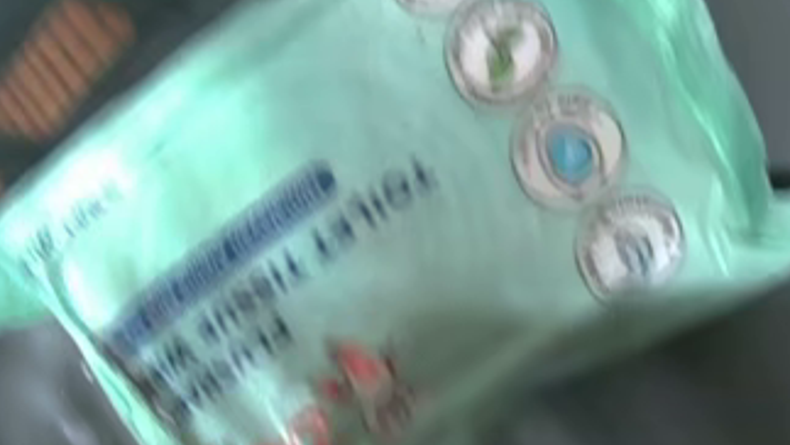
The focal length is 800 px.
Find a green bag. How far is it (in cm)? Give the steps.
Pixel: (421, 194)
Edge pixels: (110, 397), (704, 4)
Apparent size = √((704 − 110)² + (397 − 4)²) = 712 px
Actual size ≈ 10.4 cm
Distance = focal length × actual size ÷ apparent size = 800 × 10.4 ÷ 712 = 11.7 cm
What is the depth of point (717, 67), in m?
0.104
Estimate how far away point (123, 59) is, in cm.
12.3
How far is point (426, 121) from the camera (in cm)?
10.7
